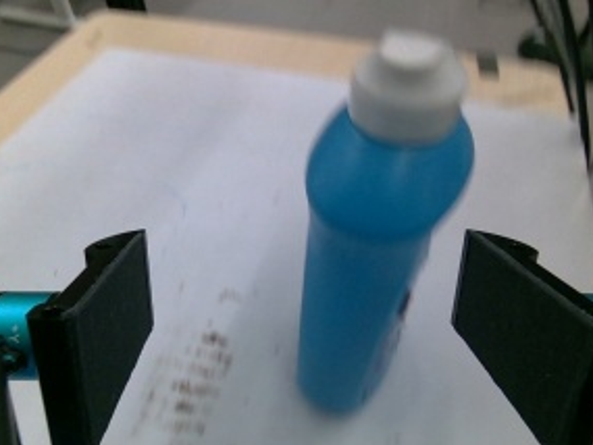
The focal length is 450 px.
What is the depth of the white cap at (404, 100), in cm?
13.7
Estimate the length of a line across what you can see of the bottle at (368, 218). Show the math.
Actual size ≈ 4.3 cm
Endpoints: (309, 194), (428, 244)
Apparent size = √((428 − 309)² + (244 − 194)²) = 129 px
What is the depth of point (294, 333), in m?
0.288
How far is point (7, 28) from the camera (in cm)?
197.3
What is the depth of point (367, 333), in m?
0.186
